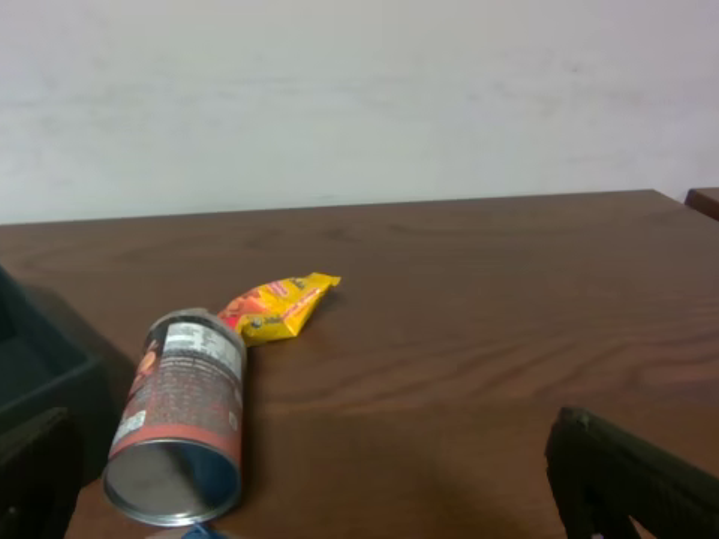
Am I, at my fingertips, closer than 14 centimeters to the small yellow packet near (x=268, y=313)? nope
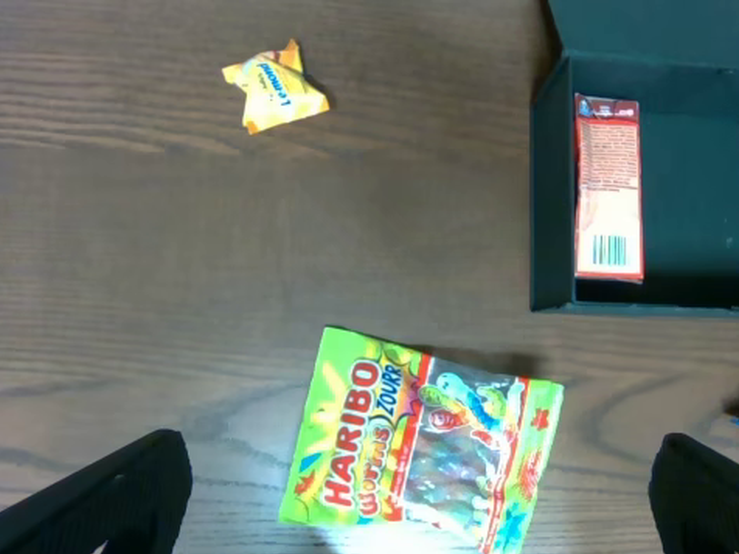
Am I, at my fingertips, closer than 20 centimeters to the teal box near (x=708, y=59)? nope
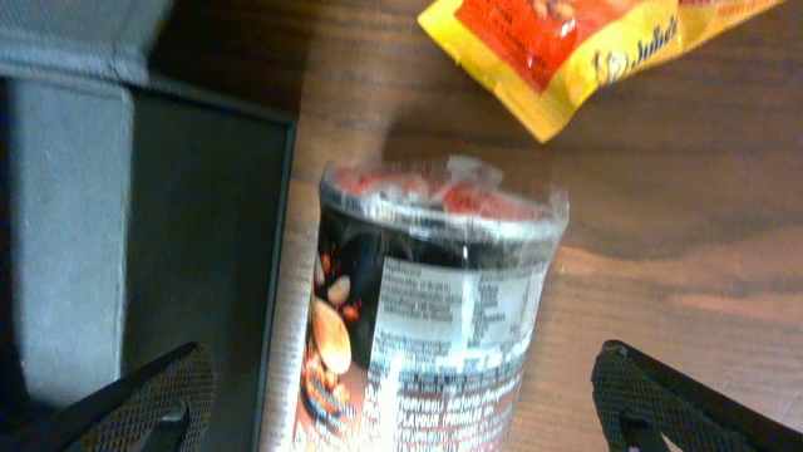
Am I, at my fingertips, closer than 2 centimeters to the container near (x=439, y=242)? nope
